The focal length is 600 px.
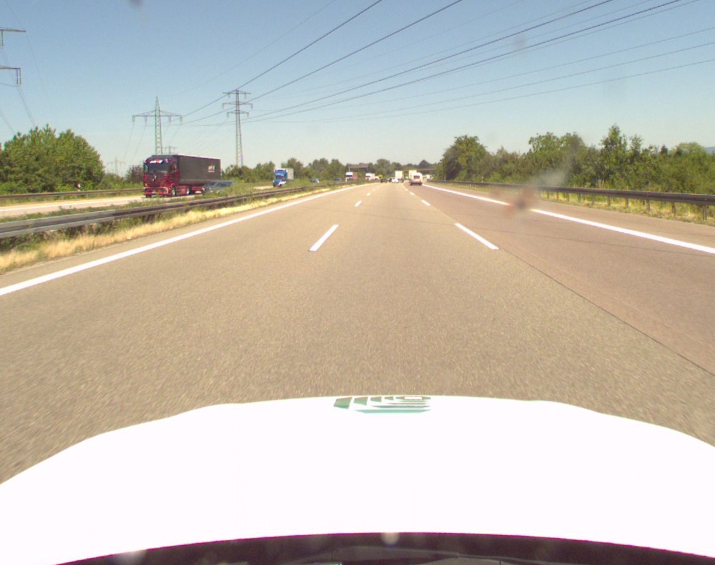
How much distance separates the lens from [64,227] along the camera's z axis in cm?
1468

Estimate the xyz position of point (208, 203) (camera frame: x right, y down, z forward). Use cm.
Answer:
(-655, -345, 2623)

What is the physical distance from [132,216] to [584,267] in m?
13.9

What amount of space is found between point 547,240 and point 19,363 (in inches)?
428

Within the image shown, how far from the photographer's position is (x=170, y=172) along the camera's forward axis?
179 feet

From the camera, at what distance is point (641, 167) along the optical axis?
109 ft

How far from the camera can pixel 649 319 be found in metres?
6.21

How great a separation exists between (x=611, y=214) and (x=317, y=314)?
17307 mm

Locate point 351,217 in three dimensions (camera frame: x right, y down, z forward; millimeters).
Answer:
(-196, -2414, 22122)

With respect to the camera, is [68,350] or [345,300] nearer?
[68,350]

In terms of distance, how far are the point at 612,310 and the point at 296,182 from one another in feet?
161

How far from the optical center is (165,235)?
55.4 feet

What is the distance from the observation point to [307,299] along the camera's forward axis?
7635 mm

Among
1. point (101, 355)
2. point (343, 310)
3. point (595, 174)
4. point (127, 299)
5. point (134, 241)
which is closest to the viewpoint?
point (101, 355)

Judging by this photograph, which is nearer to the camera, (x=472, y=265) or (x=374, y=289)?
(x=374, y=289)

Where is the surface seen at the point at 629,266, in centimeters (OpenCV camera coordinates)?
(435, -27, 956)

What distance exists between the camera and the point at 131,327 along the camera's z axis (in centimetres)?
641

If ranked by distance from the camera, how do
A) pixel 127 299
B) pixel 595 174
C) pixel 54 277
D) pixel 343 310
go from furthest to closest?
pixel 595 174, pixel 54 277, pixel 127 299, pixel 343 310

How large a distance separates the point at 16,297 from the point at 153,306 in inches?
90.8

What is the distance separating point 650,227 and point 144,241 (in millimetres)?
13264

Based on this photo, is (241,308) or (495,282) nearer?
(241,308)

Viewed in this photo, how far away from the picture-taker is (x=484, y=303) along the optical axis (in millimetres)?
7132

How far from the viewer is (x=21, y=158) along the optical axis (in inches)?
1956
